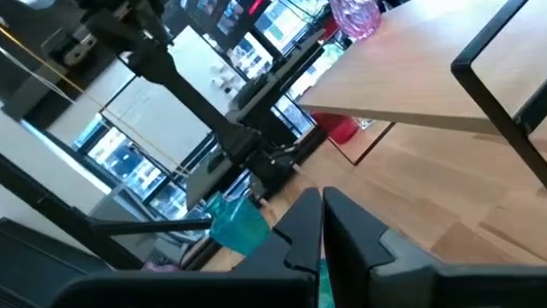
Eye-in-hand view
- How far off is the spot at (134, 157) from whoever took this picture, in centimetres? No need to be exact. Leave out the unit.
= 340
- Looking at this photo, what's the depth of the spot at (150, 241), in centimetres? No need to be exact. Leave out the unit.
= 204
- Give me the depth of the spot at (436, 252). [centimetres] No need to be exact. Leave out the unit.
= 31
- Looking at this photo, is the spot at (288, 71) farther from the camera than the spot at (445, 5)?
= yep
